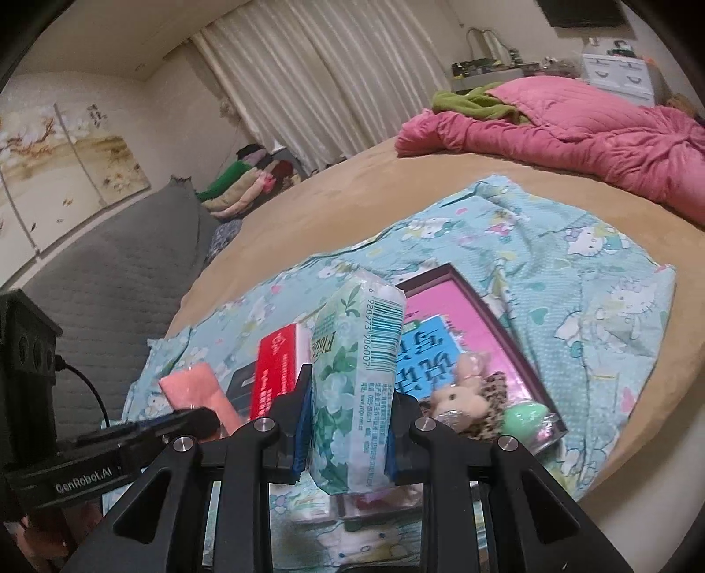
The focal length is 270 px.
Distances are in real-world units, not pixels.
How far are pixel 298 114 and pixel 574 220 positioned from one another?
2.75 metres

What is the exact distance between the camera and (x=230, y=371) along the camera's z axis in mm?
521

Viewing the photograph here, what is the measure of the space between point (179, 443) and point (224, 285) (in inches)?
37.30

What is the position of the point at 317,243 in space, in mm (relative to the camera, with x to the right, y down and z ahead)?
(-88, -166, 772)

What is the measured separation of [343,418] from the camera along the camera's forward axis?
79 millimetres

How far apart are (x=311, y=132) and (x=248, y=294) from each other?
2.38m

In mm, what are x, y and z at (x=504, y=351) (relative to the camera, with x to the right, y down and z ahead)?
(186, 59, 280)

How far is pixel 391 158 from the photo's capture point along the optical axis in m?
1.18

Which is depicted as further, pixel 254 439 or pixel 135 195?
pixel 135 195

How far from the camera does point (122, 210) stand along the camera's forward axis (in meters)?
1.10

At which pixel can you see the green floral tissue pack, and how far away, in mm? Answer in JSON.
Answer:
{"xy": [352, 388], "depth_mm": 81}

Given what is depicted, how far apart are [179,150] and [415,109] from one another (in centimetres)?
254.4

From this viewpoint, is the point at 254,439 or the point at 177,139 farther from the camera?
the point at 177,139

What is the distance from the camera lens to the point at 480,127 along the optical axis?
2.243 feet

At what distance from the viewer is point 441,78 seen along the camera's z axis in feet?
7.06

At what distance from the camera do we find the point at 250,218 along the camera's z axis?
5.343ft

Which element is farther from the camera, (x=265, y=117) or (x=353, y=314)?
(x=265, y=117)

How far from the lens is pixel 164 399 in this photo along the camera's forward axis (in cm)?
55.2
